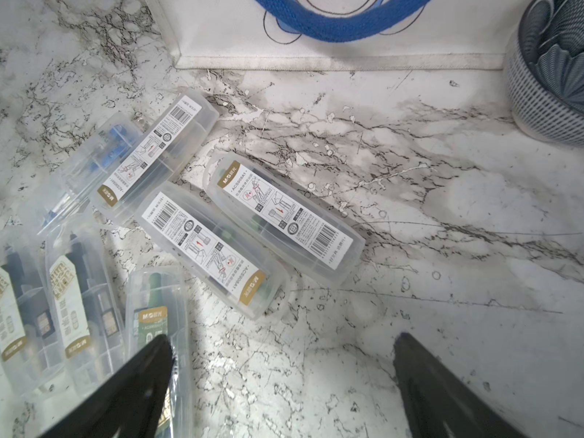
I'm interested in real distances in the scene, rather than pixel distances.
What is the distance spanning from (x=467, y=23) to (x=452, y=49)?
0.066 feet

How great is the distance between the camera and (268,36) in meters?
0.214

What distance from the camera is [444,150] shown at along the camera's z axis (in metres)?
0.203

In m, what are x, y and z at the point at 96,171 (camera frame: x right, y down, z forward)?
(-0.175, -0.040, 0.211)

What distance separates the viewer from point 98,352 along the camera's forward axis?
176mm

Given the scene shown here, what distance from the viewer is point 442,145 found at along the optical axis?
8.03 inches

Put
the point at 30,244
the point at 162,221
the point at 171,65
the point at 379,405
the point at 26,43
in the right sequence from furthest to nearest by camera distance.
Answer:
the point at 26,43 > the point at 171,65 > the point at 30,244 > the point at 162,221 > the point at 379,405

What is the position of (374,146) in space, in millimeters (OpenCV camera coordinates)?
(69, -58, 209)

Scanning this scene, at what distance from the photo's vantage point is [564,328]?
16.6 centimetres

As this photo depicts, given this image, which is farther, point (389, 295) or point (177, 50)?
point (177, 50)

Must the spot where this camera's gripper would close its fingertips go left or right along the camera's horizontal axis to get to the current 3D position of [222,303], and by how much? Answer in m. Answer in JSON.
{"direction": "left", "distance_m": 0.052}

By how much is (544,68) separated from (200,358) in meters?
0.332

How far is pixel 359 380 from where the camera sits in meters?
0.169

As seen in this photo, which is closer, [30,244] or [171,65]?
[30,244]

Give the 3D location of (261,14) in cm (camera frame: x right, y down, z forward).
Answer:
(-2.5, -15.7, 19.7)

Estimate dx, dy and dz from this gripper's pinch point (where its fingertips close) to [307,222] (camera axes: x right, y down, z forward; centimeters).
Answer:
(1.4, -4.6, 8.5)

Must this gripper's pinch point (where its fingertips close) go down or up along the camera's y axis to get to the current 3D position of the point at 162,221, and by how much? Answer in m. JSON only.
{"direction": "up", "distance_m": 0.047}

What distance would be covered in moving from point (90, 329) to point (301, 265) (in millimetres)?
164

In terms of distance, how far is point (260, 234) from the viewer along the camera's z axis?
7.36 inches

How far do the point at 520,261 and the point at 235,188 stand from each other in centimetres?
21.1

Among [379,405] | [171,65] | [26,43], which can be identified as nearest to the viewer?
[379,405]

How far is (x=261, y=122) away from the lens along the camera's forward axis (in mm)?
227

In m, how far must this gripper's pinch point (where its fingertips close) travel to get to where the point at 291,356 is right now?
0.091

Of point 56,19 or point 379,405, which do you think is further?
point 56,19

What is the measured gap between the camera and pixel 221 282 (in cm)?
17.8

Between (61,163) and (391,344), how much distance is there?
0.339 meters

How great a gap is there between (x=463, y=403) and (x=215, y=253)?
15.6 centimetres
